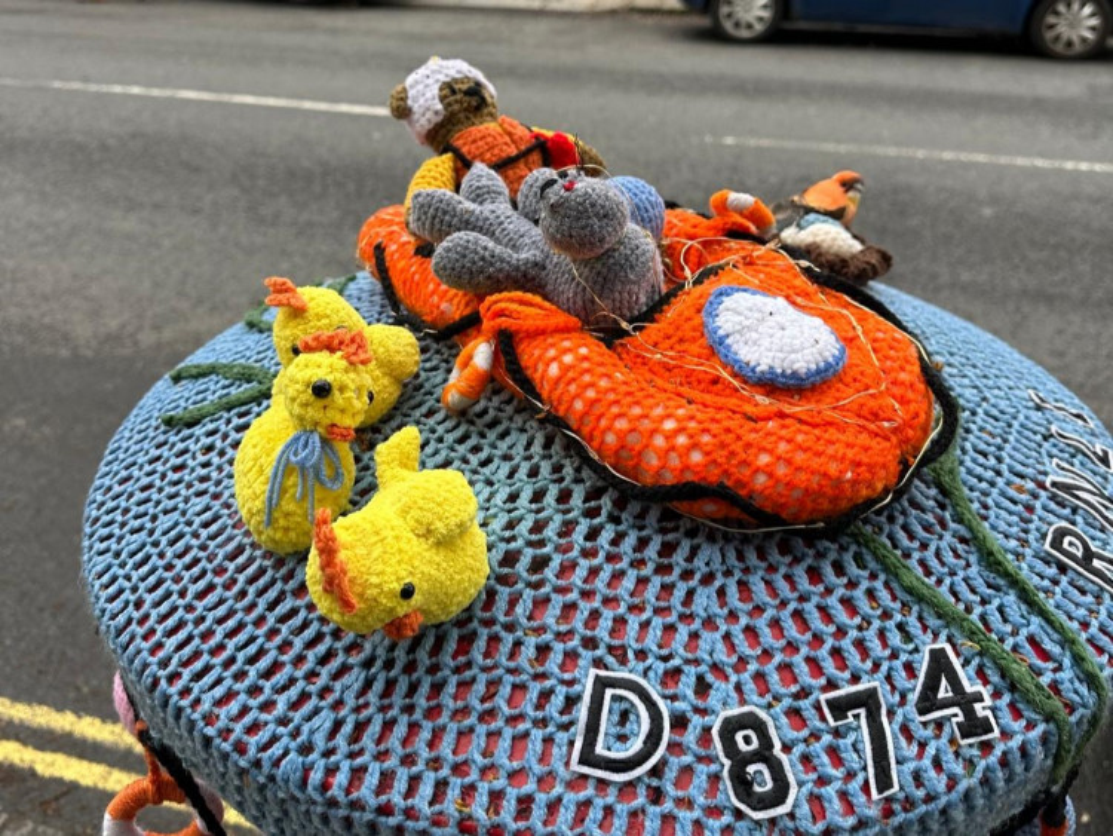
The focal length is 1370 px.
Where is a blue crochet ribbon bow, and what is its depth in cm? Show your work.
Pixel: (307, 469)
Opposite edges: (264, 524), (327, 438)
Size in the image = √((327 - 264)² + (524 - 438)²) = 107 px
True size ≈ 4.4 cm
Depth = focal length × true size / size in the image = 1370 × 4.4 / 107 = 56.3 cm
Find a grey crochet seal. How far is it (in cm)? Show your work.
Pixel: (543, 253)
Opposite edges: (410, 211), (662, 273)
Size in the image = √((662 - 410)² + (273 - 211)²) = 260 px
True size ≈ 11.6 cm
Depth = focal length × true size / size in the image = 1370 × 11.6 / 260 = 61.1 cm
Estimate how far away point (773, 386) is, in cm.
57.6
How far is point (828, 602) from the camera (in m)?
0.56
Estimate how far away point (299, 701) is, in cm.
54.6
